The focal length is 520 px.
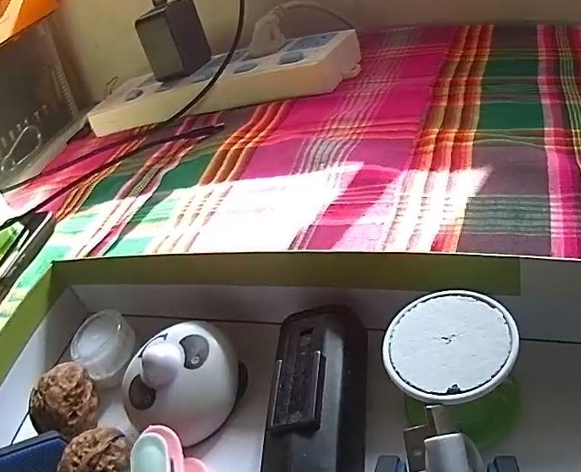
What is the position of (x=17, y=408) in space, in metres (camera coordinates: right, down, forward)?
(-0.128, 0.067, 0.204)

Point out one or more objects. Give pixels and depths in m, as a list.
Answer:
- white power strip (232, 81): 0.389 m

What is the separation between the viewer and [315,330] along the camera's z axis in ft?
0.51

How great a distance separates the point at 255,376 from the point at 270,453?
4.8 centimetres

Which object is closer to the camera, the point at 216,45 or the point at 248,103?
the point at 248,103

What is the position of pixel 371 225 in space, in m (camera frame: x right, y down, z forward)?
(0.034, -0.005, 0.224)

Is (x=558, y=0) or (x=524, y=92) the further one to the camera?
(x=558, y=0)

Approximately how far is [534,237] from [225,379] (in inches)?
5.01

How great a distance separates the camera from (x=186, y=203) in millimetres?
296

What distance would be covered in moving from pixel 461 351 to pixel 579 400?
4.5 centimetres

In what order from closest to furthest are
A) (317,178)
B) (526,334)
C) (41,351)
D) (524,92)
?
(526,334) → (41,351) → (317,178) → (524,92)

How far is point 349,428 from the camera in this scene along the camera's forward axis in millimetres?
131

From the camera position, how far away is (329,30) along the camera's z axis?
1.516 feet

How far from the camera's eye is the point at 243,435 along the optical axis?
16.0 cm

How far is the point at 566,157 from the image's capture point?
0.734 ft

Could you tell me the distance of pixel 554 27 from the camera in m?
0.37

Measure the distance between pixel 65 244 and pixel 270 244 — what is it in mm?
165

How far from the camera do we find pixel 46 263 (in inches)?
12.38
